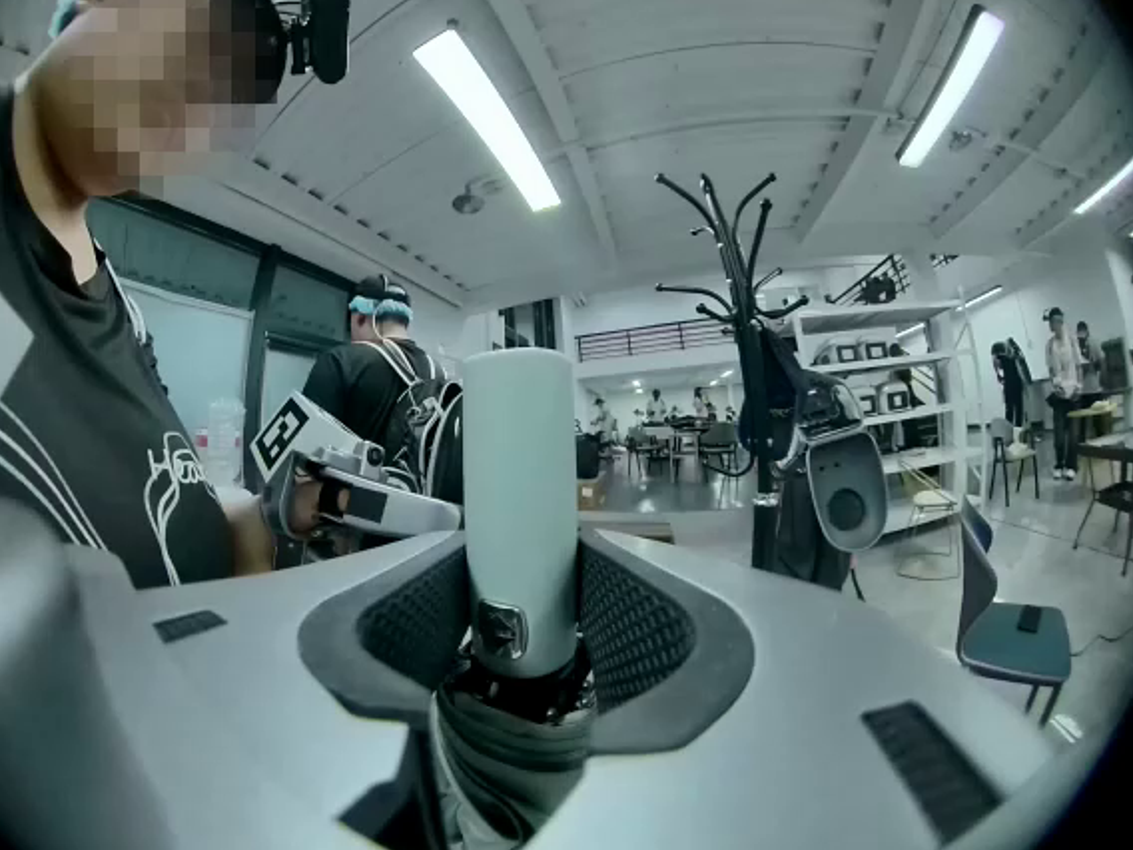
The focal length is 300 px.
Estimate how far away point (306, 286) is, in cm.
215.7
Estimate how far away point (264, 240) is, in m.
1.770
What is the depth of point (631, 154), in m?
1.659
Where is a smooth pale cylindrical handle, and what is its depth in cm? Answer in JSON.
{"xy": [541, 563], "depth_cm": 8.3}
